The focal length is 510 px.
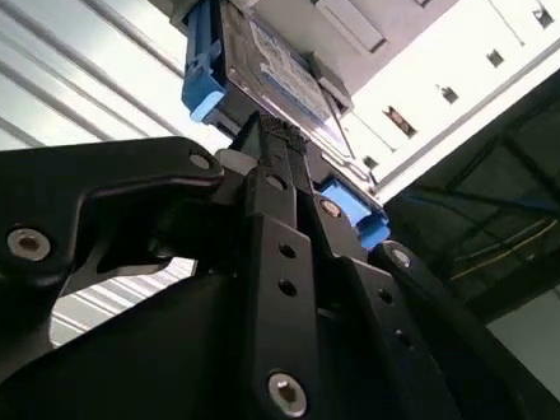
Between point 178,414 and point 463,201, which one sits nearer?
point 178,414

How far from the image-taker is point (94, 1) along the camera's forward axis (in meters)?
0.311

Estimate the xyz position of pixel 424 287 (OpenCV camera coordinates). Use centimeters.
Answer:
(3.1, 1.6, 11.3)

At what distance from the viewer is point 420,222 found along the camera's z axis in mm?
1525

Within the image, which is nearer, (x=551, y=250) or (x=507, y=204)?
(x=507, y=204)

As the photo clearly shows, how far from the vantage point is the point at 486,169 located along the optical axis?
4.660 ft

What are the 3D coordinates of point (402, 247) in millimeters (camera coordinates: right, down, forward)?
(29, 9, 125)

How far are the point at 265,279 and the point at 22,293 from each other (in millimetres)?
36

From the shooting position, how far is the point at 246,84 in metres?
0.202

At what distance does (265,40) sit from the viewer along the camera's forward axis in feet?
0.950

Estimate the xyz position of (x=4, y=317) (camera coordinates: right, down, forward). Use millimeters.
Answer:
(-38, 15, 67)

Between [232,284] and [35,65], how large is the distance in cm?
31.2

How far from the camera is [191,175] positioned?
103mm

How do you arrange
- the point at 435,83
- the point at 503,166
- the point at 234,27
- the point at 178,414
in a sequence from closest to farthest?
the point at 178,414, the point at 234,27, the point at 435,83, the point at 503,166

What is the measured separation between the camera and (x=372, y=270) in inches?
4.02

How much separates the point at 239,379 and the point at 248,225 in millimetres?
37

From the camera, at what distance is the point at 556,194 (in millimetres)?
1490

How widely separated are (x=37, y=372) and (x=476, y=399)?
0.077 m

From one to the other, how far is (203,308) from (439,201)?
57.55 inches

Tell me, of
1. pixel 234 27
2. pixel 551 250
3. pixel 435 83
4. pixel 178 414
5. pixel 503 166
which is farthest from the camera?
pixel 551 250

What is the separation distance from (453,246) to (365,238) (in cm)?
144.8

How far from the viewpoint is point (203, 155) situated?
0.368 feet

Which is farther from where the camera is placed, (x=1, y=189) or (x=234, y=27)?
(x=234, y=27)
